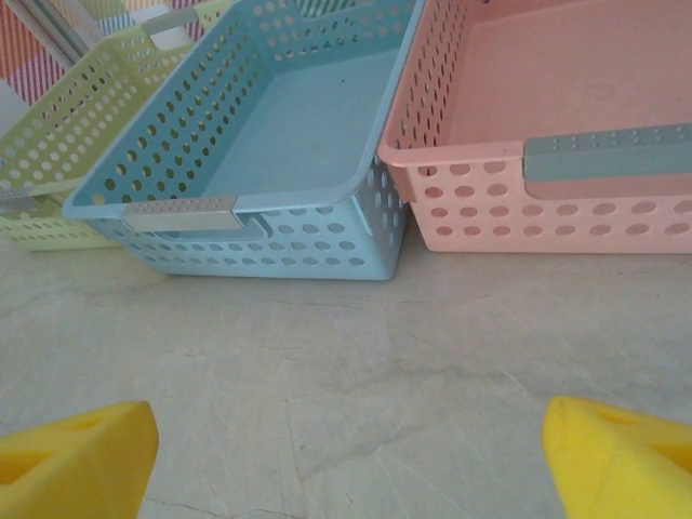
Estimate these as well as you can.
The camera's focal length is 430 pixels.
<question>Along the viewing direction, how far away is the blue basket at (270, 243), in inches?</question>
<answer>Approx. 9.4 inches</answer>
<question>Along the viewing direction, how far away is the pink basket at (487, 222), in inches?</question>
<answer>Approx. 8.4 inches</answer>
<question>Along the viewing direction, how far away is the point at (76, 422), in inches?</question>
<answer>Approx. 3.2 inches</answer>
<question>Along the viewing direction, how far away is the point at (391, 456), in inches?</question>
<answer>Approx. 7.5 inches</answer>
